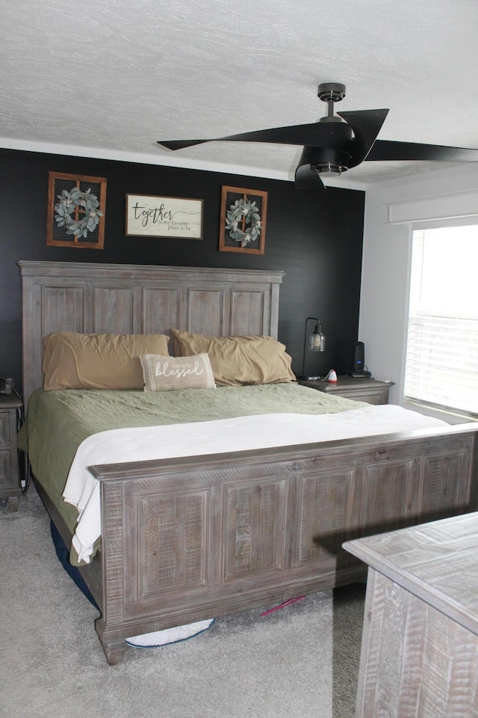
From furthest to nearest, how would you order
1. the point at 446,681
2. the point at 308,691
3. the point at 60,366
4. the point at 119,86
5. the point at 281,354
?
the point at 281,354 → the point at 60,366 → the point at 119,86 → the point at 308,691 → the point at 446,681

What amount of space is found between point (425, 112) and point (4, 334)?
10.2ft

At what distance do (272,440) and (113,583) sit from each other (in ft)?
3.03

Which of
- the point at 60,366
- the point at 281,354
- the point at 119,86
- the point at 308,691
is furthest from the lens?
the point at 281,354

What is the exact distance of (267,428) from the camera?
2953mm

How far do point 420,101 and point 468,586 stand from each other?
2626mm

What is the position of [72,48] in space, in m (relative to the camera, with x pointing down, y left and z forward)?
(-1.28, 0.68, 2.44)

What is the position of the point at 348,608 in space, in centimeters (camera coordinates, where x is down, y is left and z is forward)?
(119, -52, 283)

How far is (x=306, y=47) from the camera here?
2361 millimetres

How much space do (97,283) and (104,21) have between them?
235 cm

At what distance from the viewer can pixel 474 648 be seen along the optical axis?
1.11m

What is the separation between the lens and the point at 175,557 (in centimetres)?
245

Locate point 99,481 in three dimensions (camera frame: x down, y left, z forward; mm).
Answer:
(468, 534, 2270)

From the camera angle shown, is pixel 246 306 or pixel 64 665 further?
pixel 246 306

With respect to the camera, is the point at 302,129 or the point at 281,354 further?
the point at 281,354

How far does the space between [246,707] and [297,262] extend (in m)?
3.78

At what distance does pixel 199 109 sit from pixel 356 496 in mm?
2222

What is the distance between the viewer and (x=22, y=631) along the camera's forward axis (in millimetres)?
2582

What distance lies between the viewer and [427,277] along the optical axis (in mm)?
4867

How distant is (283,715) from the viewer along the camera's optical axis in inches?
83.7

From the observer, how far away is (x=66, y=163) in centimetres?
426

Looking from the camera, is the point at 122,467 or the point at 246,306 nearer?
the point at 122,467

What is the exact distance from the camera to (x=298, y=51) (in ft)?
7.88
